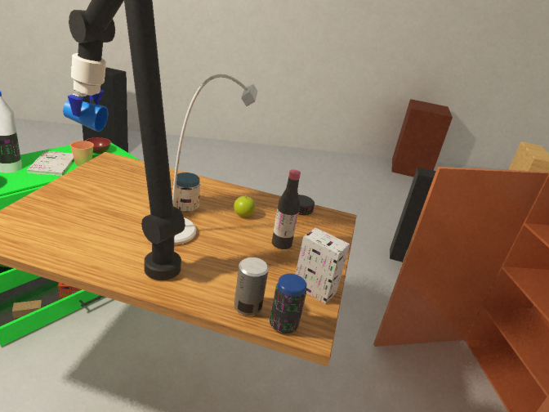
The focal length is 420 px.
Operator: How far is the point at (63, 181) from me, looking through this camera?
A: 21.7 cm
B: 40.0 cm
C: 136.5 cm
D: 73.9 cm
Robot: C
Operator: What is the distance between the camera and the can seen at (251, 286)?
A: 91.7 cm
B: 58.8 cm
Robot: A
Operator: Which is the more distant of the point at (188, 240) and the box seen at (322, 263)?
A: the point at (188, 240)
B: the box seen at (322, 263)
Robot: A
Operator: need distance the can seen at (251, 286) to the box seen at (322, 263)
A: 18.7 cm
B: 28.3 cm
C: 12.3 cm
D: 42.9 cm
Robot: A
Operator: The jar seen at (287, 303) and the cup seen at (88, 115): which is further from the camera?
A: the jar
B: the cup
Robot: B
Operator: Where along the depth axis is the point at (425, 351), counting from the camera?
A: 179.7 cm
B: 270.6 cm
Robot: A
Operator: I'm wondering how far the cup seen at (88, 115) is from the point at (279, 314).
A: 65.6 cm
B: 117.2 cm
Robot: A
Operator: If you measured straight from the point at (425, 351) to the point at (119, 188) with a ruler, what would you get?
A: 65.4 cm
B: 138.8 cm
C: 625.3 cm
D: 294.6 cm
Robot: B
